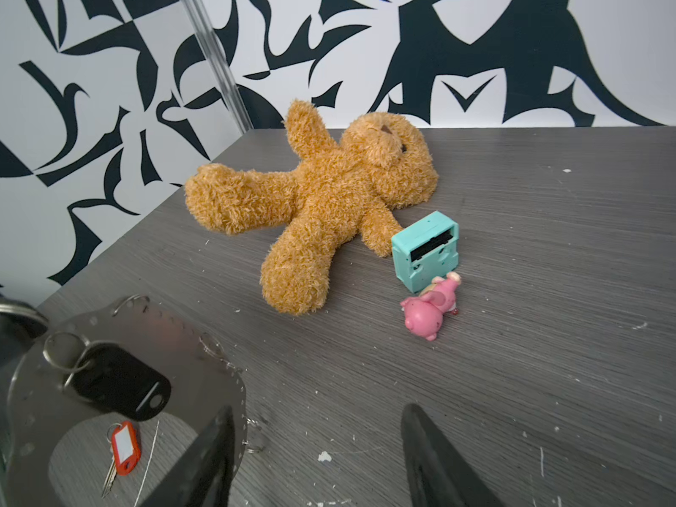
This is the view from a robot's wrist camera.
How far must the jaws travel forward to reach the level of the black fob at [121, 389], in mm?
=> Close to 34mm.
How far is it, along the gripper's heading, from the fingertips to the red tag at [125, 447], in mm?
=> About 111mm along the axis.
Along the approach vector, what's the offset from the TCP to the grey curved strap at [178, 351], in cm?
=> Around 6.0cm to go.
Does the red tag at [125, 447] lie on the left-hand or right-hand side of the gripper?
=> I'd say left.
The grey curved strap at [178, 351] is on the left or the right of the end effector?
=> Should be left.
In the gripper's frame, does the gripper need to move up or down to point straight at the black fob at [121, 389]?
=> In gripper coordinates, pointing straight at the black fob at [121, 389] requires the gripper to move down.
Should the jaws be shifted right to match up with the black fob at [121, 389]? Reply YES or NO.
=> NO.
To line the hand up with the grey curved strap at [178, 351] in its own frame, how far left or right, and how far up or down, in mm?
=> It's 78mm left and 30mm down in the gripper's frame.
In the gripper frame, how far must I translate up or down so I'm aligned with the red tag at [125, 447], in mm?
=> The up/down offset of the red tag at [125, 447] from the tool axis, in the gripper's own frame, is 197mm down.
